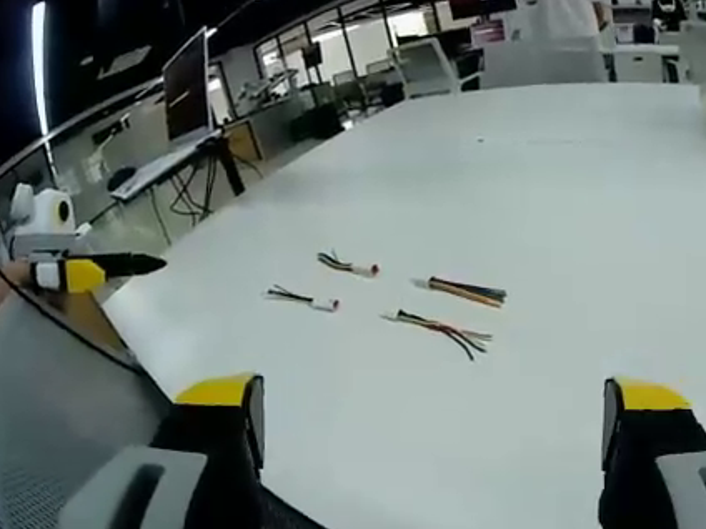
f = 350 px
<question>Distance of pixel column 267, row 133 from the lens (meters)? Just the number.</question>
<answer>4.708</answer>
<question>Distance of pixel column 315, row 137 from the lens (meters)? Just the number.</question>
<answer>4.882</answer>
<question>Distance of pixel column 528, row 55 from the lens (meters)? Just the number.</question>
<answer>0.985</answer>
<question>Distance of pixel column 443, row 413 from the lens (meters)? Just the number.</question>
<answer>0.196</answer>
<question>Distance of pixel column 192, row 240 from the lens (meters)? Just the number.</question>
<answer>0.641</answer>
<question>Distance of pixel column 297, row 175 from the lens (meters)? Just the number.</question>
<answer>0.750</answer>
